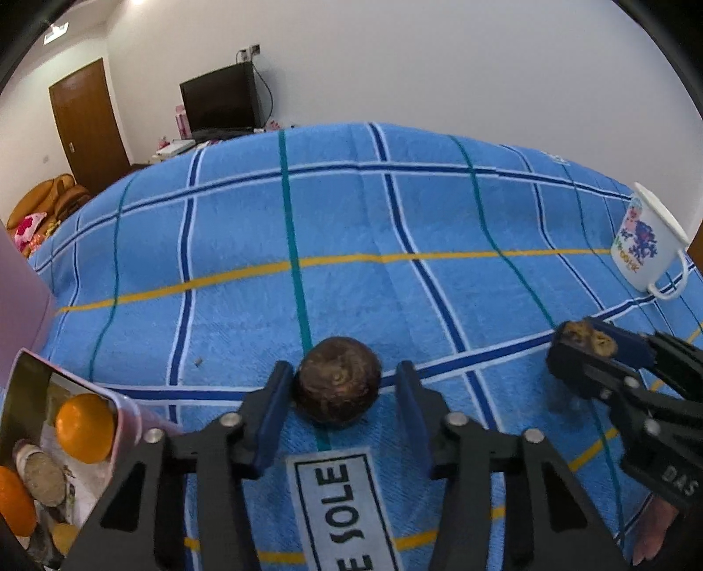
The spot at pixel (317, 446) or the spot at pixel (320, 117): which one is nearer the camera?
The spot at pixel (317, 446)
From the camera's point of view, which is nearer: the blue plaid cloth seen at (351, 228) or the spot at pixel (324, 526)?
The spot at pixel (324, 526)
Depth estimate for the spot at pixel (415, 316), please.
145 mm
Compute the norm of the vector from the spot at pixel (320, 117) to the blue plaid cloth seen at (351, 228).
1359 mm
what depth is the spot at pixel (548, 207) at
198 mm
